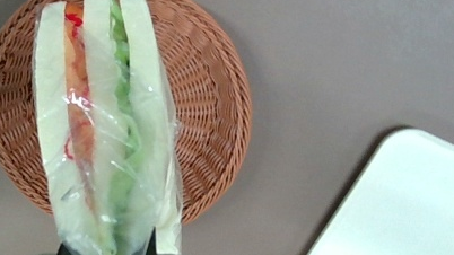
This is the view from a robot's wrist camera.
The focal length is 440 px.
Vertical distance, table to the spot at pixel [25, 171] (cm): 4.5
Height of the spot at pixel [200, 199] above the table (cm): 5.5
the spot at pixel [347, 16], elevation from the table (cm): 0.0
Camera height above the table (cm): 48.7
